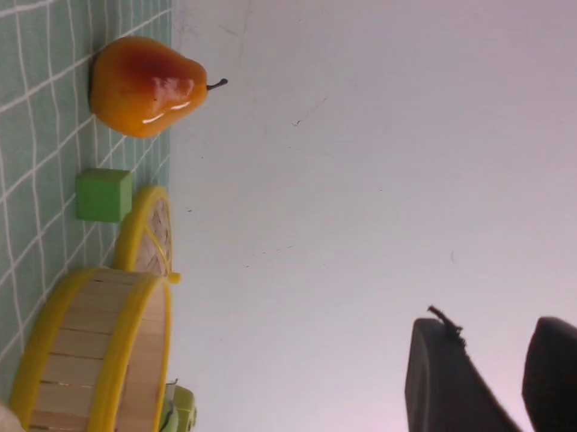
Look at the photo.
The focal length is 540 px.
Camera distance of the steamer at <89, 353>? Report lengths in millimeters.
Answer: I'd estimate 380 millimeters.
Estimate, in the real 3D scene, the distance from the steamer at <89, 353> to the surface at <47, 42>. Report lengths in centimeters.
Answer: Looks like 21.2 centimeters.
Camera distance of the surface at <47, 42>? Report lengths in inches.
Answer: It's 13.8 inches away.
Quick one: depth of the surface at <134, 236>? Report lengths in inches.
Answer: Depth: 22.4 inches.
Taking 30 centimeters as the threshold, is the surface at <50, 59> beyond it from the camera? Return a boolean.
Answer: True
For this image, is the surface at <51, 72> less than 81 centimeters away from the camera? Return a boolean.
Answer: True
